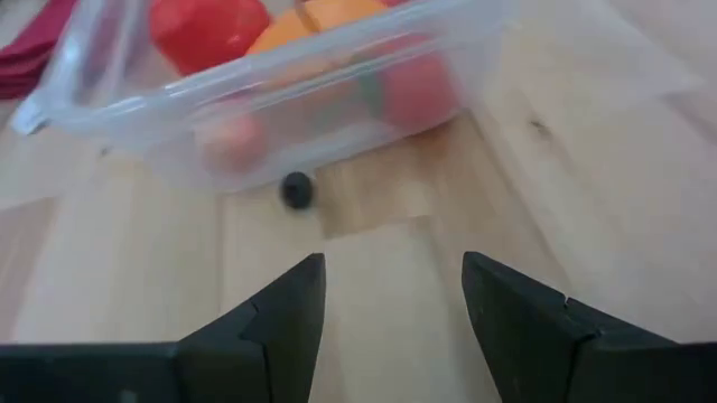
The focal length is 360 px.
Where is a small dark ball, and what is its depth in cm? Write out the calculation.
Position in the image: (297, 186)
Opposite edges: (296, 172), (296, 208)
Apparent size = 208 − 172 = 36 px
Real size ≈ 1.6 cm
Depth = focal length × real size ÷ apparent size = 360 × 1.6 ÷ 36 = 16.0 cm
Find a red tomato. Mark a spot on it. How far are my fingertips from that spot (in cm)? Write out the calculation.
Where the fingertips would meet: pixel (395, 265), depth ≈ 10.9 cm
Red tomato: pixel (205, 31), depth ≈ 16.8 cm
Forward = object depth − fingertip depth = 16.8 − 10.9 = 5.9 cm
Right of the fingertips ≈ -8.2 cm
Down from the fingertips ≈ -9.8 cm
Straight-line distance = √(forward² + right² + down²) = √(5.9² + (-8.2)² + (-9.8)²) = 14.1 cm
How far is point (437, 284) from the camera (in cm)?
12.9
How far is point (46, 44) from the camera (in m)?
0.256
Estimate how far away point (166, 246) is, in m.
0.163
